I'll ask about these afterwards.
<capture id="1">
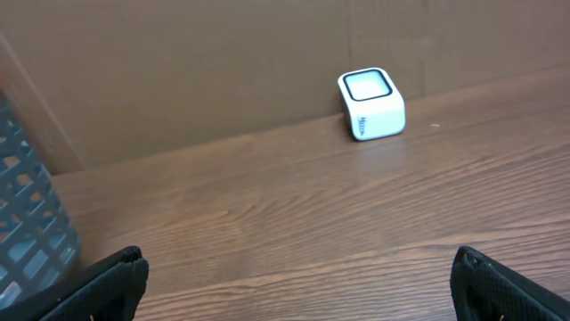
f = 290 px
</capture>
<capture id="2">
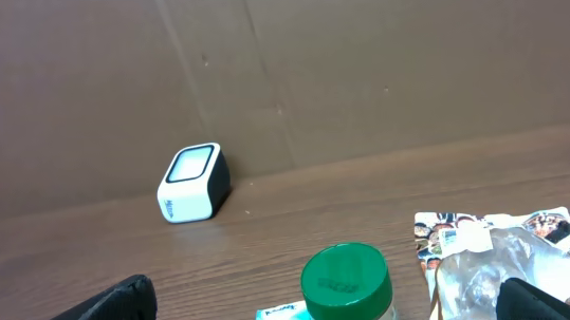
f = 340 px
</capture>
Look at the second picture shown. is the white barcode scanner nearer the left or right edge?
left
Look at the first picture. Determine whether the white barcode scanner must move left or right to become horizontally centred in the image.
left
